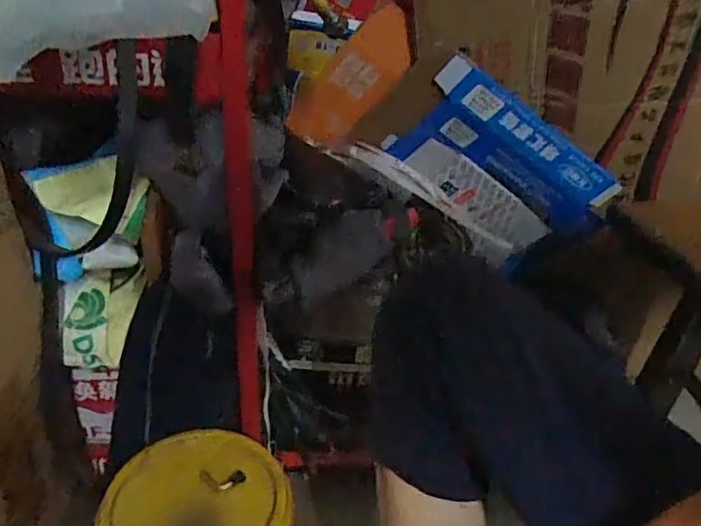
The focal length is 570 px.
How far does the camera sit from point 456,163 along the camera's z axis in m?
0.74

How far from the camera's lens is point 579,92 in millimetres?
682

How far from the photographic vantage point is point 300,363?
2.310ft

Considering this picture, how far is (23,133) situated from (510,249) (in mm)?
578

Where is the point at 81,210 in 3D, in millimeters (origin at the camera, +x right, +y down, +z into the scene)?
(-246, -49, 520)

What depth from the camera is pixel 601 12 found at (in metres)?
0.59

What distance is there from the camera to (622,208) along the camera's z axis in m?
0.73

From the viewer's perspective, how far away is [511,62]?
744mm

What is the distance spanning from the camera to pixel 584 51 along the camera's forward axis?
2.071 ft

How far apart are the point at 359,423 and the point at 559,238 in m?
0.36

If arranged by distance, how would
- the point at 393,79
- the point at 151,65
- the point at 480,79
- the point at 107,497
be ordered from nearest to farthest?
the point at 151,65, the point at 107,497, the point at 480,79, the point at 393,79

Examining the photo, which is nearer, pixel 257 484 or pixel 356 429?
pixel 257 484

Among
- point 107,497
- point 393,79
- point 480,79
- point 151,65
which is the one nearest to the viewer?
point 151,65

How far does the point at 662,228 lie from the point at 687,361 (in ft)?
0.57

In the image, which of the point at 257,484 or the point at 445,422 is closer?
the point at 257,484

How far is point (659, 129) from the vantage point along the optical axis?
67.2cm

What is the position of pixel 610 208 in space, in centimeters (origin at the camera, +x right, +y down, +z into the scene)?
(33.4, -7.0, 73.7)

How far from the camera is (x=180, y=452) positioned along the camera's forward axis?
1.913 feet

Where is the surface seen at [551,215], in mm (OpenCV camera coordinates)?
(264, -63, 752)

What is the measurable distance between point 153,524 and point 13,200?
1.031ft

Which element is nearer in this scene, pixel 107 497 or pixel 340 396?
pixel 107 497

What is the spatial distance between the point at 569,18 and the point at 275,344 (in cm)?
48.2

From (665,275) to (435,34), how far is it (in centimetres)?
42.9
